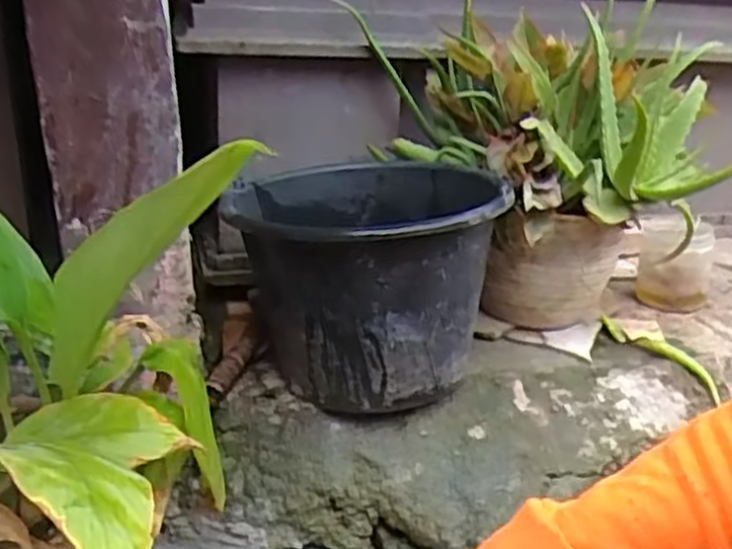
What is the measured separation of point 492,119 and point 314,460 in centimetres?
43.8

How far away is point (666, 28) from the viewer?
1.156m

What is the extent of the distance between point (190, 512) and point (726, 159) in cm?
92.9

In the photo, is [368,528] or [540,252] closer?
[368,528]

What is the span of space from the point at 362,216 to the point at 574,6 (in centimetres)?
45.3

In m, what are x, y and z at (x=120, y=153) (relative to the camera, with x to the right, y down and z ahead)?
(-0.225, -0.111, 0.724)

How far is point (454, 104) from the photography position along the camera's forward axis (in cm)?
93.9

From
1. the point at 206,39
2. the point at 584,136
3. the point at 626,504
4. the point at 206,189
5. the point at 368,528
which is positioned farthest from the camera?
the point at 206,39

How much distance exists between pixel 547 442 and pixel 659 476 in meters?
0.397

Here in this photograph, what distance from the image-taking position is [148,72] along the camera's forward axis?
0.711 m

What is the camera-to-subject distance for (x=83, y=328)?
0.488 metres

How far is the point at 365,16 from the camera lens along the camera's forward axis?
961 mm

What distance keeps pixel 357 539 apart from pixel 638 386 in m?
0.349

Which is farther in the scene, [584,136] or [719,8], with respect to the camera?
[719,8]

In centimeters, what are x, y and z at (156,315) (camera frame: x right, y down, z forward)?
(-20.6, 4.0, 78.0)

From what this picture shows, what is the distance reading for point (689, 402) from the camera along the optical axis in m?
0.863

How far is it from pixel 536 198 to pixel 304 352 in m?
0.280

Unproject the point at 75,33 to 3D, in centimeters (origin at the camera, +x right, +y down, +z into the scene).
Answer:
(-24.9, -20.7, 67.8)

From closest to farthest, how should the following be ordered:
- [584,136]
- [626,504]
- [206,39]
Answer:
[626,504] → [584,136] → [206,39]

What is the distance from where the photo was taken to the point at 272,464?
78.4cm

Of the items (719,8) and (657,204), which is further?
(719,8)

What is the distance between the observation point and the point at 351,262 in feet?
2.273

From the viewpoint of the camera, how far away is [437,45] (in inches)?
40.14
